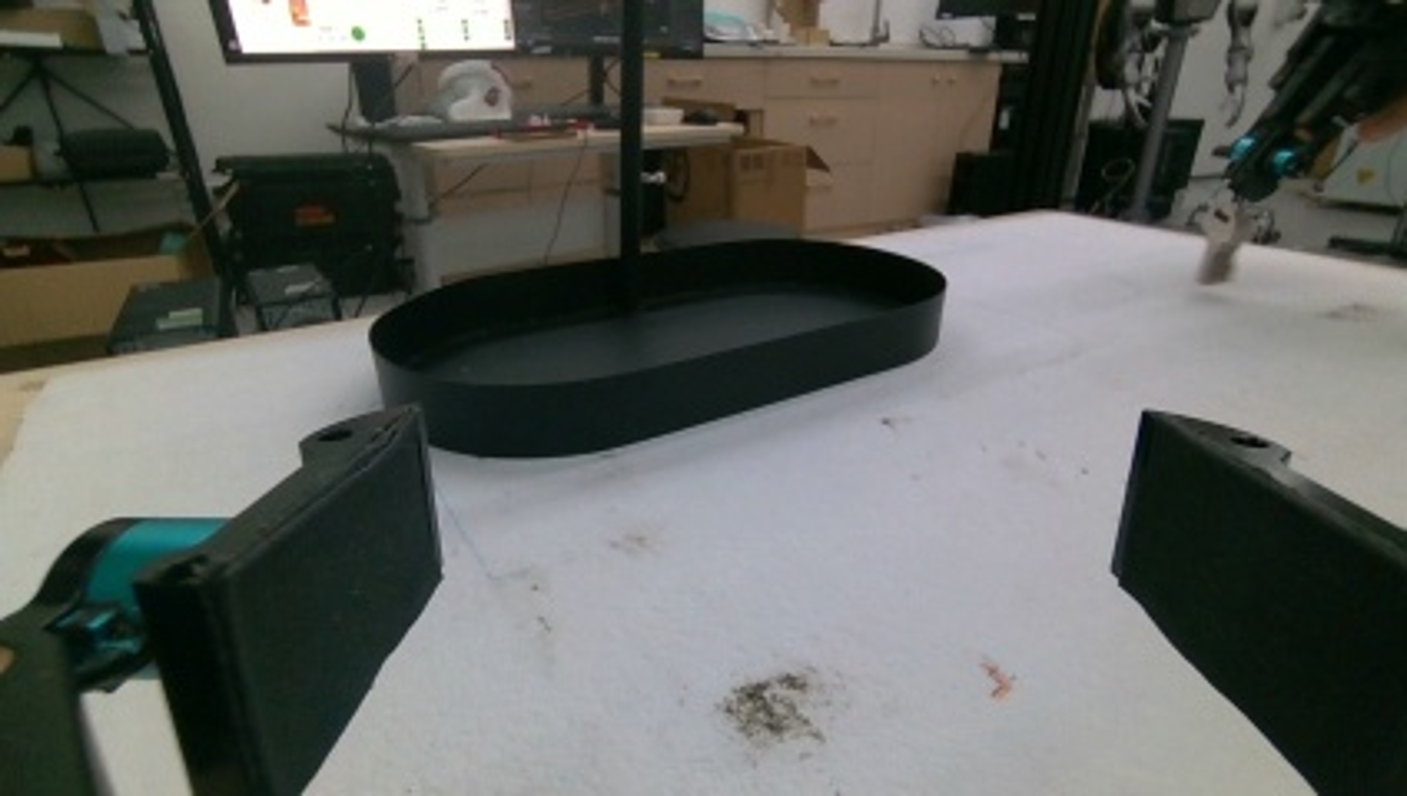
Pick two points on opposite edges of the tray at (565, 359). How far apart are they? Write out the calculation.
Physical span: about 25.3 cm
Edges: (381, 387), (939, 305)
Apparent span = sqrt((939 - 381)^2 + (387 - 305)^2) = 564 px
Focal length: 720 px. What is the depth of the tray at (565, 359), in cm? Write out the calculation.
Depth = focal length * physical span / apparent span = 720 * 25.3 / 564 = 32.3 cm
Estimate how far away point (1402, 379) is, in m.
0.34
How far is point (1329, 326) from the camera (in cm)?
41.0
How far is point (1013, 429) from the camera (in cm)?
29.2
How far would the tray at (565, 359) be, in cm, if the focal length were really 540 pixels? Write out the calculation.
Depth = focal length * physical span / apparent span = 540 * 25.3 / 564 = 24.2 cm
